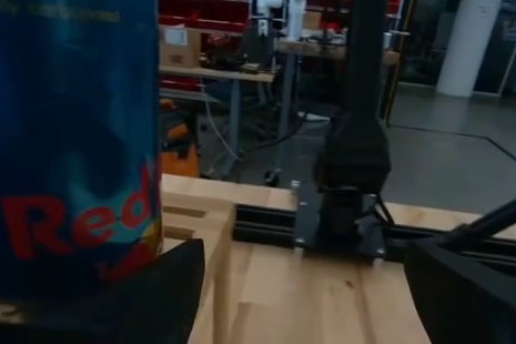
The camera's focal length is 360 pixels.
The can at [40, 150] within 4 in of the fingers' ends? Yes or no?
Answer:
yes
